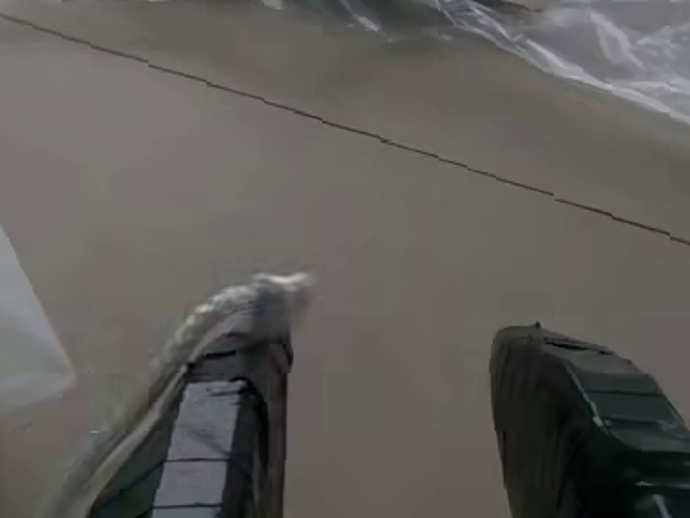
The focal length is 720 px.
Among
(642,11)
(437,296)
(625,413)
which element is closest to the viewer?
(625,413)

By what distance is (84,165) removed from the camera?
21.5cm

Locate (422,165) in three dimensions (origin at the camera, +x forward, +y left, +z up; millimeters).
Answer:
(224, -24, 29)

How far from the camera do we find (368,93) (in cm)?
24.4

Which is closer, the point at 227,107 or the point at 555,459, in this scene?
the point at 555,459

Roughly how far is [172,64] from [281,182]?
69mm

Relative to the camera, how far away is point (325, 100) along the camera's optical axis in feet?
0.793

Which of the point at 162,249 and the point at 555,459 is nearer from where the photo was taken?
the point at 555,459

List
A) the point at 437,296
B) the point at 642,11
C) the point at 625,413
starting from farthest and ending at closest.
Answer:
the point at 642,11 > the point at 437,296 > the point at 625,413

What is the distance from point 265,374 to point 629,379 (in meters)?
0.038

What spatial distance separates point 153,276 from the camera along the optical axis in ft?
0.615

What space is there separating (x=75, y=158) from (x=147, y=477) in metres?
0.176

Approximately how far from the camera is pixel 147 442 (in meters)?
0.065

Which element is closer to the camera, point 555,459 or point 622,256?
point 555,459

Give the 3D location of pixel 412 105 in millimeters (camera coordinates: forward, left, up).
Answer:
(241, -22, 51)

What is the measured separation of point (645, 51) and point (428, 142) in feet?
0.297

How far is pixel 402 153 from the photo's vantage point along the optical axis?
0.745ft

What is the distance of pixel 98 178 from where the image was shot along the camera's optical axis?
0.212 meters

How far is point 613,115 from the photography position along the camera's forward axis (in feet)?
0.799

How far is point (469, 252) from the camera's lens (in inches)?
7.92

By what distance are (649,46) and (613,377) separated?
0.216 meters

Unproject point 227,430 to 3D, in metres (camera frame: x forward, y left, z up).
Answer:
(0.065, 0.011, -0.016)
